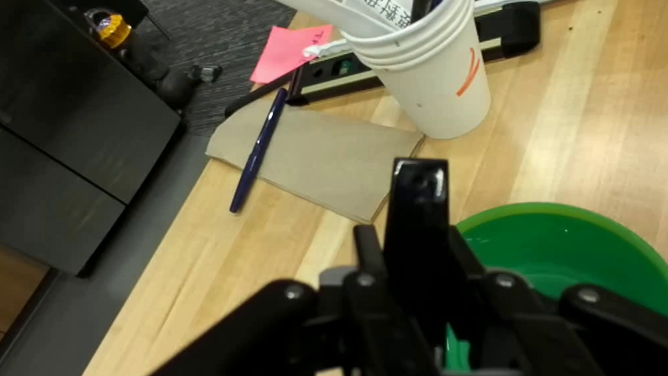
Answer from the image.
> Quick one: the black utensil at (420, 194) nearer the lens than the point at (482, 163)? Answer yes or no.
yes
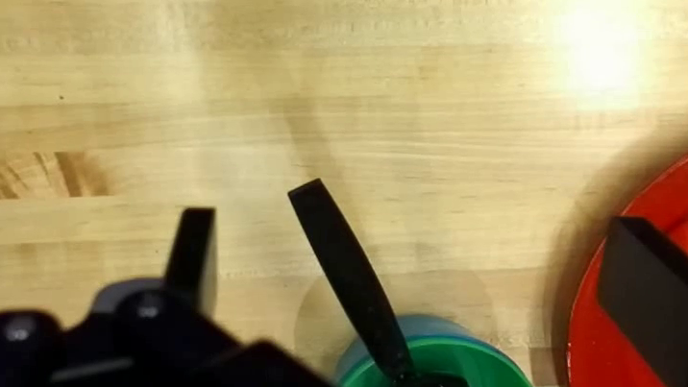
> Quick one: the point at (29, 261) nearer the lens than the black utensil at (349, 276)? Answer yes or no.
no
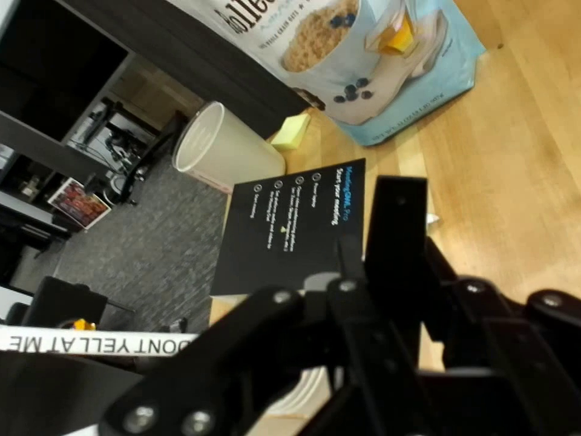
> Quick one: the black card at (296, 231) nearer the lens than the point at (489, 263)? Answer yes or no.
no
